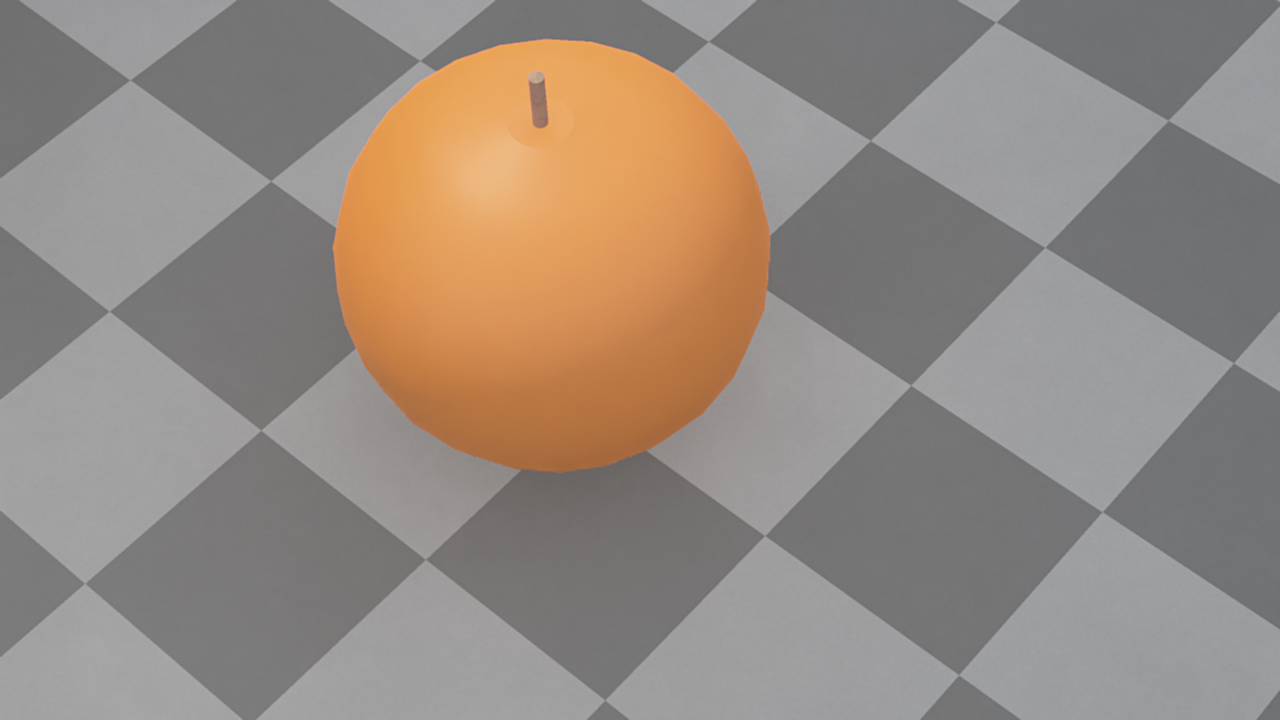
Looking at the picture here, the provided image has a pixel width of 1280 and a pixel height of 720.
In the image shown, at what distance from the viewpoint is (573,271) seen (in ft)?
1.11

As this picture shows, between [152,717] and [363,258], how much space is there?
0.268 feet

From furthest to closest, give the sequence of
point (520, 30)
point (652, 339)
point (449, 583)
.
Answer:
point (520, 30), point (449, 583), point (652, 339)

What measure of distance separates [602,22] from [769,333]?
8.3cm

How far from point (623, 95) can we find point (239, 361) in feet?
0.31

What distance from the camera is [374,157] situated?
1.168ft

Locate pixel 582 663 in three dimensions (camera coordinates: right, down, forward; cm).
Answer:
(-0.9, 4.9, 36.5)

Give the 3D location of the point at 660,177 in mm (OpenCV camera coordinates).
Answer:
(3, -28, 344)

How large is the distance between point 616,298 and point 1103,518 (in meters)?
0.10

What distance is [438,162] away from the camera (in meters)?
0.34

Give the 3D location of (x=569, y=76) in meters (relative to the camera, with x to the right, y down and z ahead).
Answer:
(-0.011, -0.044, 0.353)

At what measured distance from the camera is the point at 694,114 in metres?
0.36

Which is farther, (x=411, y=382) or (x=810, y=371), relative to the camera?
(x=810, y=371)

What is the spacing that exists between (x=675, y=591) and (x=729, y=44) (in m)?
0.12

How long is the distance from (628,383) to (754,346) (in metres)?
0.06

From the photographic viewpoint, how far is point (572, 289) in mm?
338

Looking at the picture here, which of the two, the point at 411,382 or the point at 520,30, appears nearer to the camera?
the point at 411,382

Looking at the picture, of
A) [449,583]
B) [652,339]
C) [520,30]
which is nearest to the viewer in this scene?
[652,339]

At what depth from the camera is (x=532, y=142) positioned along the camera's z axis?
0.34 meters

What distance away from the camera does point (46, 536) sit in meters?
0.38

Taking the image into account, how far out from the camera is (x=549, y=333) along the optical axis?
1.113 ft

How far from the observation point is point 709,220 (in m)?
0.35
